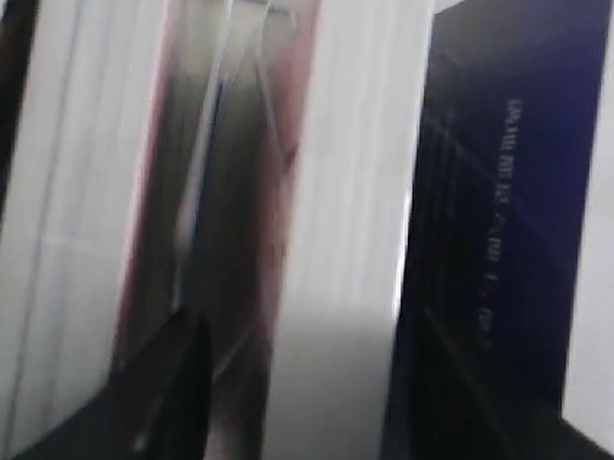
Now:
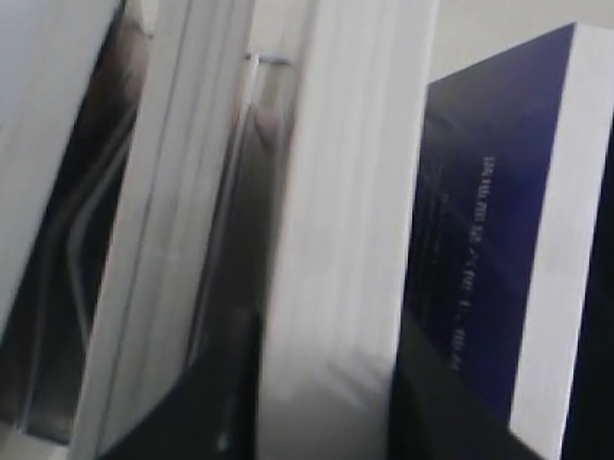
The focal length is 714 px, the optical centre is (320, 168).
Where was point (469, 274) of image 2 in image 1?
[495, 242]
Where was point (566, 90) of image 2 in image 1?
out of view
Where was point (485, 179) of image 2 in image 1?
[511, 127]
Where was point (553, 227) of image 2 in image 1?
[605, 184]
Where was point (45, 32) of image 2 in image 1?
out of view
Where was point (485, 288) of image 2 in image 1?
[517, 258]
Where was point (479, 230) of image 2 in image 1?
[506, 188]
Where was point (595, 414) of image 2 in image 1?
out of view
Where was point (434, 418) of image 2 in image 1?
on the gripper
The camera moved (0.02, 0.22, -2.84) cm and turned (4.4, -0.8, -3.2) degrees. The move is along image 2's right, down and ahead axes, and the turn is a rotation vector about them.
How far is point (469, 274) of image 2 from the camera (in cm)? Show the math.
In image 1: (495, 242)
Lens distortion: small
With the camera's turn undone = (495, 242) rotated by (-4.4, 0.8, 3.2) degrees = (502, 308)
Shift in y = 308 − 274 = 34 px
Pixels from centre = 308 − 168 = 140 px
Depth = (focal length × move down − pixels from centre × move ahead) ÷ shift = (714 × 0.22 − 140 × (-2.84)) ÷ 34 = (157.08 − (-397.6)) ÷ 34 = 554.68 ÷ 34 = 16.3 cm
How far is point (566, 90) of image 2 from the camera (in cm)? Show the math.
In image 1: out of view, so can't triangulate
Depth ≈ 14.1 cm
